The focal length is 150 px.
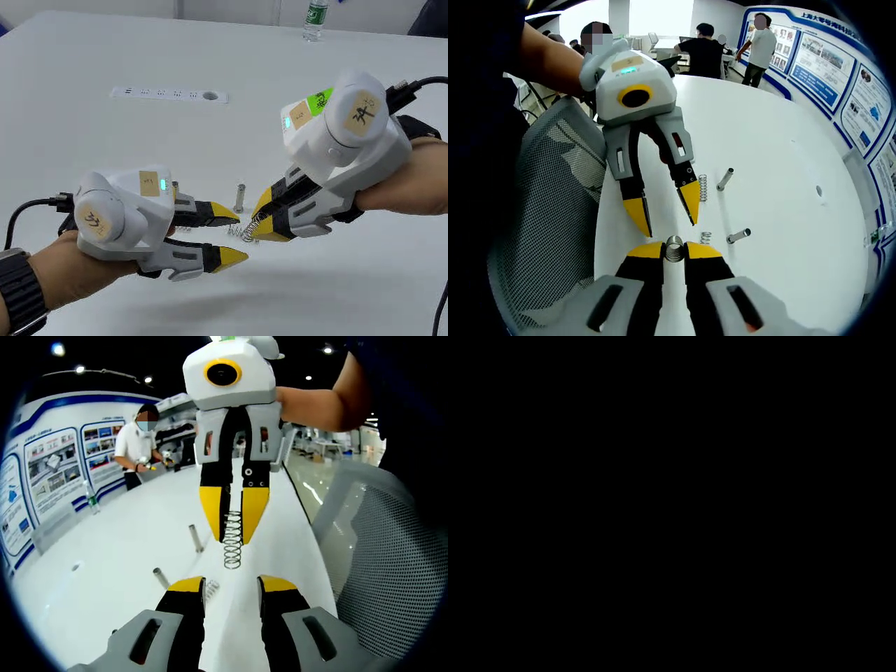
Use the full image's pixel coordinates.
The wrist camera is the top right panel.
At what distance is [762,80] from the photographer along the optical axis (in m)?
2.324

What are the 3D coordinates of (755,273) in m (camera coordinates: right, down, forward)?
(0.140, 0.174, 0.184)

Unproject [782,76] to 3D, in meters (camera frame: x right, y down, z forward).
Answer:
(2.001, -1.797, 1.755)

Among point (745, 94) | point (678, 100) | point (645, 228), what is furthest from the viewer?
point (745, 94)

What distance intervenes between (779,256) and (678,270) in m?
0.197

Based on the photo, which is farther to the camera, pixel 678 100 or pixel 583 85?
pixel 678 100

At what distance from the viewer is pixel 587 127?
0.261m

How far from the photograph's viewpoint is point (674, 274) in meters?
0.186

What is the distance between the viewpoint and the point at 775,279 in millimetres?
171

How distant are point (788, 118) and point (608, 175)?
0.764 meters

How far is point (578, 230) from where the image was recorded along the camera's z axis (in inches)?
8.16

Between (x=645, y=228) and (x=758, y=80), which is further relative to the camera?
(x=758, y=80)

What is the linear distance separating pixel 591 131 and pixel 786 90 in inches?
116.84

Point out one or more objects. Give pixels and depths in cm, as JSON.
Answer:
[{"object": "upright pin", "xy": [738, 236], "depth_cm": 18.8}, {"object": "spring", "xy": [674, 248], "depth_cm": 10.8}]

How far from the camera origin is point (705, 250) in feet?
0.287

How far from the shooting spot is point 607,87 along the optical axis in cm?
8.6

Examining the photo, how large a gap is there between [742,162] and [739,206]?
0.114 meters

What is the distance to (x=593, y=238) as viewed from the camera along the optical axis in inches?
9.27
